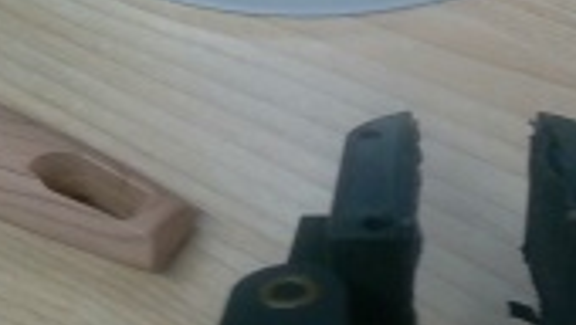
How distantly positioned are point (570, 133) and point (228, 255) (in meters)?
0.077

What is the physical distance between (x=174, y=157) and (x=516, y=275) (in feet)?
0.249

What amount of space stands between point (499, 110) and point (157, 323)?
0.082 metres

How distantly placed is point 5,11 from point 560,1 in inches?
5.39

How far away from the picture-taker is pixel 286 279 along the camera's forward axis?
0.076m

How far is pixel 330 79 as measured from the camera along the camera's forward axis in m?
0.168

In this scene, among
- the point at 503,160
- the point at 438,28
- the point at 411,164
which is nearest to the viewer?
the point at 411,164

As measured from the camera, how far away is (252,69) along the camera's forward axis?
17.3 cm

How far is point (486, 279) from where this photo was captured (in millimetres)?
137

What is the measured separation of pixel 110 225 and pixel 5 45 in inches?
2.81

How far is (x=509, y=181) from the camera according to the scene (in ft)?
0.481

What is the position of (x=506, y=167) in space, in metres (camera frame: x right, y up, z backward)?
(0.045, -0.001, -0.149)

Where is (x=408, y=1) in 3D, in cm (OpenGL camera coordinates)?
(2.9, 3.8, -17.3)

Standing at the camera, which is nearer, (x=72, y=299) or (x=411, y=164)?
(x=411, y=164)

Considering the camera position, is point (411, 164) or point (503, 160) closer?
point (411, 164)

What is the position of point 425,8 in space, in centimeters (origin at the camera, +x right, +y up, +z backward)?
(3.3, 3.7, -17.4)

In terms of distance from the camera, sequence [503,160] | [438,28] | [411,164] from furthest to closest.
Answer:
1. [438,28]
2. [503,160]
3. [411,164]

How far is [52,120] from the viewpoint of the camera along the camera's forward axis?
0.174 metres

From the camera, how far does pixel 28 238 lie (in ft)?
0.520

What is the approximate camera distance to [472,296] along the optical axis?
0.446 ft

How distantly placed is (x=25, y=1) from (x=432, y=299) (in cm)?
12.7

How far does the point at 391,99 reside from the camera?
16.2 centimetres
